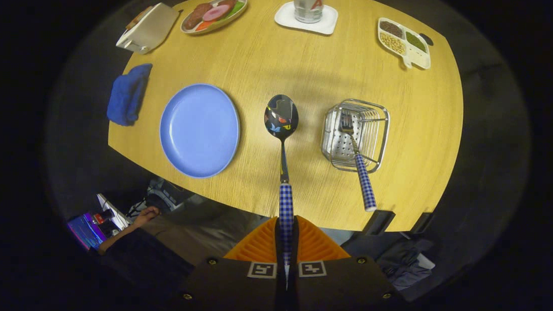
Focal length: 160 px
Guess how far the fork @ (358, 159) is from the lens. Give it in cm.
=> ~20.1 centimeters
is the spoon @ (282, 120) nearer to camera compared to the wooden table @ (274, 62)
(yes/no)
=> yes
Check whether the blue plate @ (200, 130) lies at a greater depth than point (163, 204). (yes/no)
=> no
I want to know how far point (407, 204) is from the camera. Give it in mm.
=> ~282 millimeters
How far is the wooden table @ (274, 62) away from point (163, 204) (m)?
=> ~1.206 meters
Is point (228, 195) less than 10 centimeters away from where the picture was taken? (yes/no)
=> no
